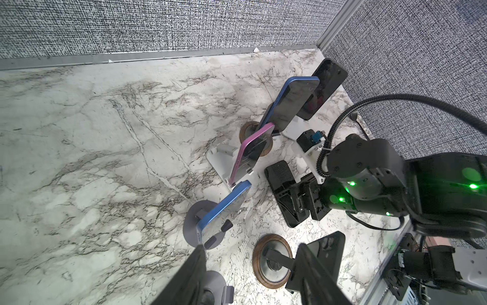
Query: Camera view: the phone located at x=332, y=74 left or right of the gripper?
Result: Right, no doubt.
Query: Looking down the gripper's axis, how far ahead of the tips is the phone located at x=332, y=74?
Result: That'd be 37.3 cm.
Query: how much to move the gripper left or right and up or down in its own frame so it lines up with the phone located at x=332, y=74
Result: Go 19.7 cm to the right and 7.0 cm up.
